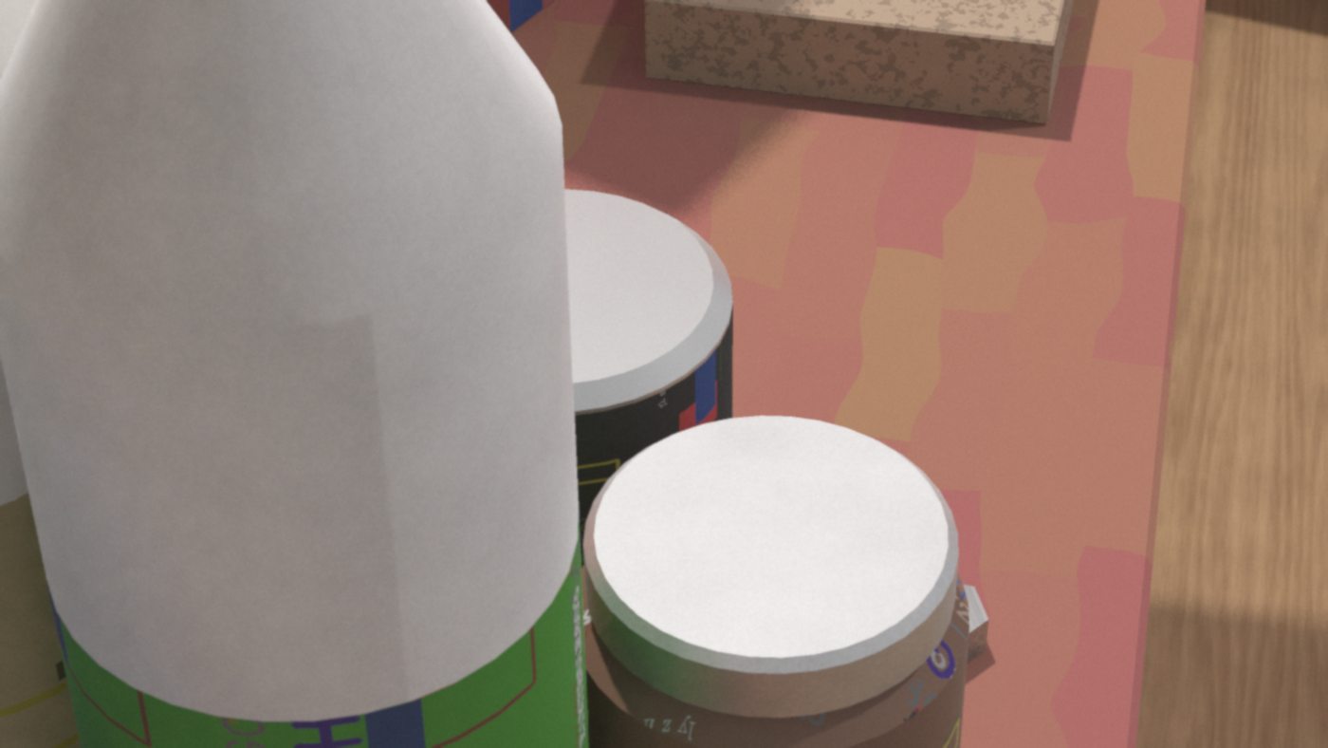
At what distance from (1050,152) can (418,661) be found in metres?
0.423

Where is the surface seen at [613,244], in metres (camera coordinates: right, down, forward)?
(-0.011, -0.027, 0.612)

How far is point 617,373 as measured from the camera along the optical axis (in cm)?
57.9

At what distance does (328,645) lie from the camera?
435 millimetres

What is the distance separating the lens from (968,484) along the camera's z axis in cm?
71.6

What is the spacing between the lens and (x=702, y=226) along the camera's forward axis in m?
0.799

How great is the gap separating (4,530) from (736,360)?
0.299 metres

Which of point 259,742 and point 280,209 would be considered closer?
point 280,209

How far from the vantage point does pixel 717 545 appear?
522 mm

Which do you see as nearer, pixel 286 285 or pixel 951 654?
pixel 286 285

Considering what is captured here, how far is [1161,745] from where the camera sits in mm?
1751

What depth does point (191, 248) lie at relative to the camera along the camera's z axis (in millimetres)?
393

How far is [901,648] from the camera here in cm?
50.8

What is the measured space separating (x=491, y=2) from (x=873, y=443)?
1.191 ft

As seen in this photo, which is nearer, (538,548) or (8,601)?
(538,548)

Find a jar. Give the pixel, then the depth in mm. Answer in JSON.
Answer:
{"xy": [773, 594], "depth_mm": 512}

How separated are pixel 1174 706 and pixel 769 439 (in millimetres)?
1281

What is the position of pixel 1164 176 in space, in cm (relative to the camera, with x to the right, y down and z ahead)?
(14.1, -5.6, 81.5)
